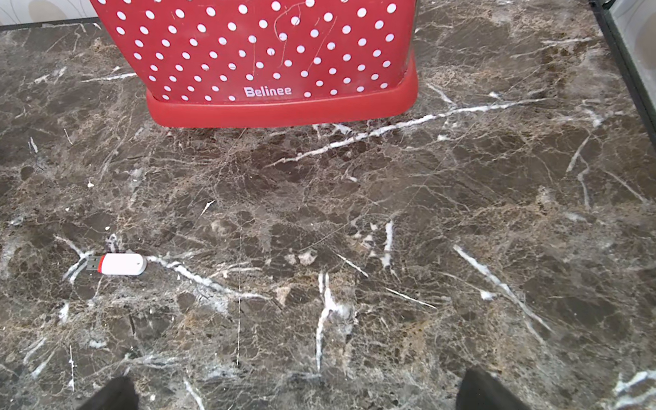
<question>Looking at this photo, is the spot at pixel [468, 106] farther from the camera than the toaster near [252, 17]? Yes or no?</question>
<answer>yes</answer>
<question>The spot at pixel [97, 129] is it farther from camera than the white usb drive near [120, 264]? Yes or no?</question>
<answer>yes</answer>
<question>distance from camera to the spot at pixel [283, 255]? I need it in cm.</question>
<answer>29.4 centimetres</answer>
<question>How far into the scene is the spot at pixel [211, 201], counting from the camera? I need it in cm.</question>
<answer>31.9 centimetres</answer>
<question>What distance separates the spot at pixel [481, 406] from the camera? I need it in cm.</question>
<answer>8.9 centimetres</answer>
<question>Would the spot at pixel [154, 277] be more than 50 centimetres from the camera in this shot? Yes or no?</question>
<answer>no</answer>
